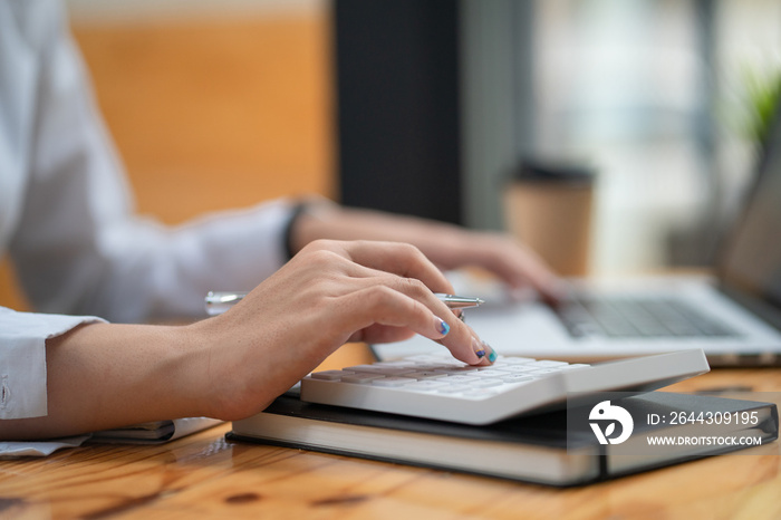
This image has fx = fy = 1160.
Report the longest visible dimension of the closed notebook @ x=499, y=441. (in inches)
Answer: 8.0
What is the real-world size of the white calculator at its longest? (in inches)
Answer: 6.1
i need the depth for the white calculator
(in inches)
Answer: 17.8
